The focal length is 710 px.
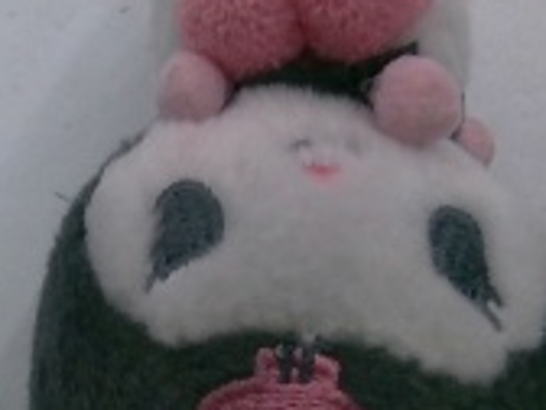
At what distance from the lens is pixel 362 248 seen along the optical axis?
0.07 metres

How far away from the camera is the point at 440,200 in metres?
0.08

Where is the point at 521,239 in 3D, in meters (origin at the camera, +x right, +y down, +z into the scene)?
(0.026, 0.004, 0.080)

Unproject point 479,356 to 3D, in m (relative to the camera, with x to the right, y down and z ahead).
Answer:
(0.021, 0.015, 0.074)

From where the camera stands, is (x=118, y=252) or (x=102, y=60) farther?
(x=102, y=60)

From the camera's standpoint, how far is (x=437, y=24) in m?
0.09

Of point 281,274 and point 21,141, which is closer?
point 281,274

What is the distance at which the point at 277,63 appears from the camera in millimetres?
84

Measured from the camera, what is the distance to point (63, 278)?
7.7 cm

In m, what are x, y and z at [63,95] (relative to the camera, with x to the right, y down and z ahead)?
(-0.042, -0.022, 0.137)

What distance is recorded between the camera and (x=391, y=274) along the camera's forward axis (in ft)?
0.24

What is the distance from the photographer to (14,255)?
12.6 centimetres

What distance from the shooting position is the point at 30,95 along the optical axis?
13.7cm

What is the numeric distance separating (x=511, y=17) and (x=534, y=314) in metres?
0.08

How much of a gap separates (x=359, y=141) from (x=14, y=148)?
7.9cm

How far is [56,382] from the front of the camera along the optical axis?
74 millimetres

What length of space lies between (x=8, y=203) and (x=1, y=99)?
0.02 metres

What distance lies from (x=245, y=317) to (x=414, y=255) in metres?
0.02

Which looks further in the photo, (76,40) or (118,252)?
(76,40)

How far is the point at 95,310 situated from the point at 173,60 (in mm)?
31
